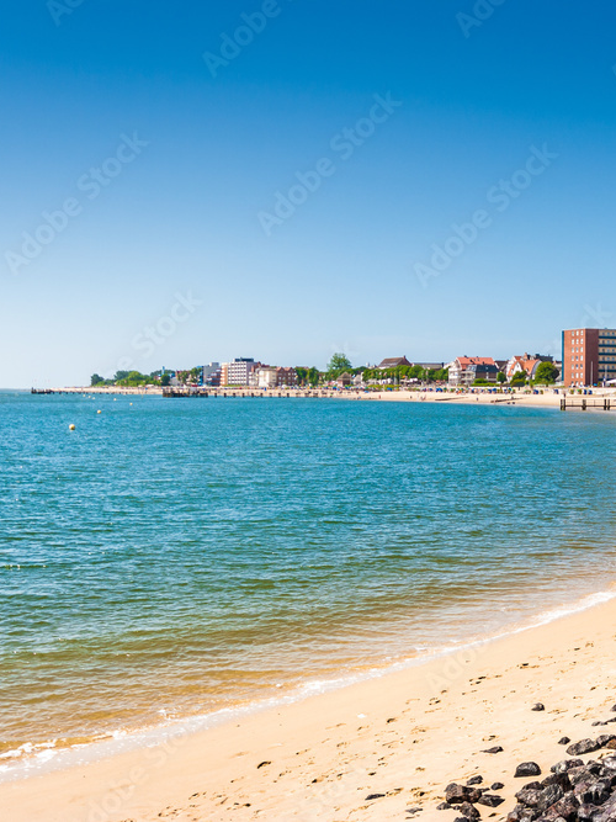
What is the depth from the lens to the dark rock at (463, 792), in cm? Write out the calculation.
Edge pixels: (445, 794), (481, 791)
Physical size across the view ≈ 36.4 cm
Size in the image = √((481 - 445)² + (794 - 791)²) = 36 px
Focal length ≈ 700 px
Depth = focal length × physical size / size in the image = 700 × 36.4 / 36 = 707.8 cm
